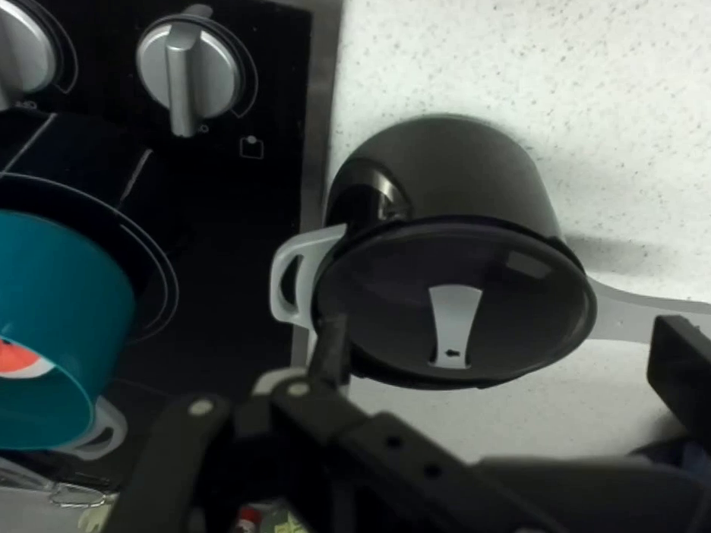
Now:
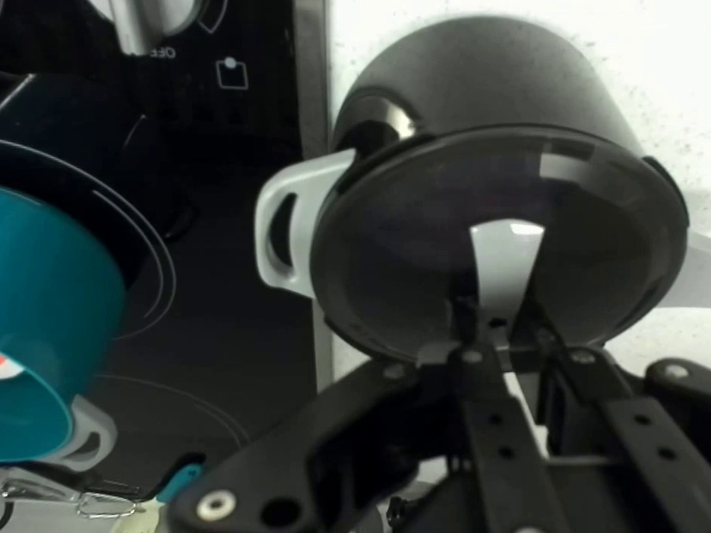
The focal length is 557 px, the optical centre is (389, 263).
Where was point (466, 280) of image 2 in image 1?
[427, 324]
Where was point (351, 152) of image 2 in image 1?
[344, 226]
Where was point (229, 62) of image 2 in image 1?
[251, 139]
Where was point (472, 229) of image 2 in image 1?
[431, 289]
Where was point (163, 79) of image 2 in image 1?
[194, 144]
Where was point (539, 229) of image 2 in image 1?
[479, 292]
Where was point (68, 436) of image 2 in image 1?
[87, 428]
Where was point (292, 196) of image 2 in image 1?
[299, 257]
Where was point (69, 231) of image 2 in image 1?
[97, 256]
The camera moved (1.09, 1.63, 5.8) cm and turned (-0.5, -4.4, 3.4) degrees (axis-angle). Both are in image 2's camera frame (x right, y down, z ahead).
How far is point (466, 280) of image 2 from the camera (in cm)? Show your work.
Match in image 1: (427, 324)
Lens distortion: small
Without the rotation = (427, 324) rotated by (0.5, 4.4, -3.4) degrees = (474, 316)
Shift in y = 316 - 280 = 36 px
Pixels from centre = 316 - 263 = 53 px
Depth = (focal length × move down - pixels from centre × move ahead) / shift = (557 × 1.63 - 53 × 5.8) / 36 = (907.91 - 307.4) / 36 = 600.51 / 36 = 16.7 cm
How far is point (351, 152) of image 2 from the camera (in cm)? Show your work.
Match in image 1: (344, 226)
Lens distortion: small
Without the rotation = (344, 226) rotated by (0.5, 4.4, -3.4) degrees = (385, 223)
Shift in y = 223 - 152 = 71 px
Pixels from centre = 223 - 263 = -40 px
Depth = (focal length × move down - pixels from centre × move ahead) / shift = (557 × 1.63 - (-40) × 5.8) / 71 = (907.91 - (-232)) / 71 = 1139.91 / 71 = 16.1 cm
